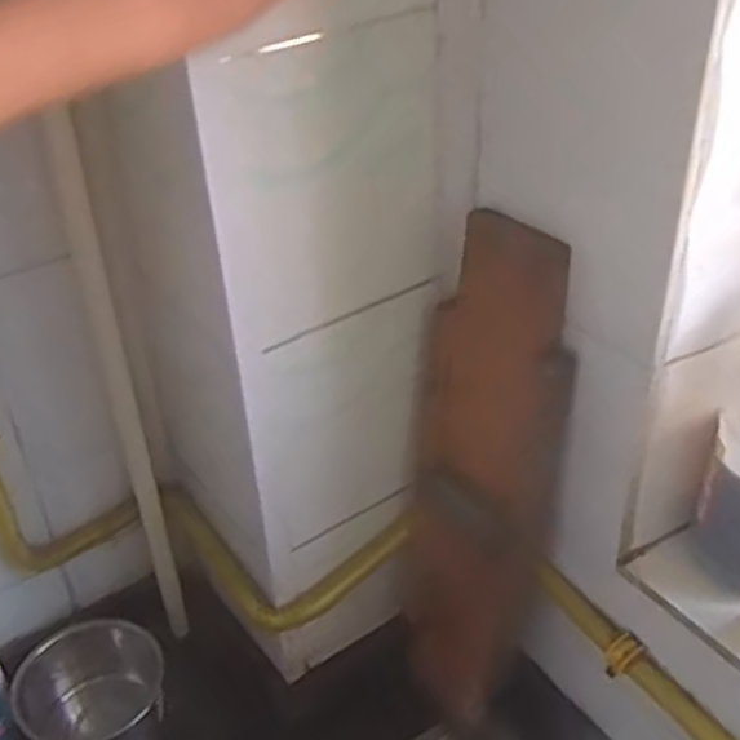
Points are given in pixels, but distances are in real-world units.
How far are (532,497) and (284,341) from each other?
0.229 meters

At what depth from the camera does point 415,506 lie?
0.792m

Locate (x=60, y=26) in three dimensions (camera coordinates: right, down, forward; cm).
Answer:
(-13.4, -14.9, 39.2)

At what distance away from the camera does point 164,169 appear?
676 mm

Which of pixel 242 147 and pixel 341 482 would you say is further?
pixel 341 482

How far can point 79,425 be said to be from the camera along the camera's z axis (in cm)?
79.4

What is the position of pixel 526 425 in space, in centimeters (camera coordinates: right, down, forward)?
(11.7, 4.2, 67.9)

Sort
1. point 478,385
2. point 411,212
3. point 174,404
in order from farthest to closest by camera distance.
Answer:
point 174,404 → point 478,385 → point 411,212

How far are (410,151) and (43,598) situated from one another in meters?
0.561

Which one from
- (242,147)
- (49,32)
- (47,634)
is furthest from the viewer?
(47,634)

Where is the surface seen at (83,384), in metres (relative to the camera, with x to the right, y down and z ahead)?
(-0.248, 0.012, 0.777)

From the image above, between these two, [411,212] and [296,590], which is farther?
[296,590]

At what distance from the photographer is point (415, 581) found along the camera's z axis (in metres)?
0.810

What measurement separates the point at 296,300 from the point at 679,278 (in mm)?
250

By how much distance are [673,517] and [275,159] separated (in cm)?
39.9

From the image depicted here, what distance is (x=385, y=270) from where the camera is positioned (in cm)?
65.4

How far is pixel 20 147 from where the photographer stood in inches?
25.01

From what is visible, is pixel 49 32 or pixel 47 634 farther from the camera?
pixel 47 634

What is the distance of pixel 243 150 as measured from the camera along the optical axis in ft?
1.818

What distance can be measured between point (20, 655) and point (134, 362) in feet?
1.074

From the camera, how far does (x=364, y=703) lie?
0.820 m

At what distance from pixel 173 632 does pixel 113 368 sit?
31.3cm

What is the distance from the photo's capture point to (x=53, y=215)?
2.236ft
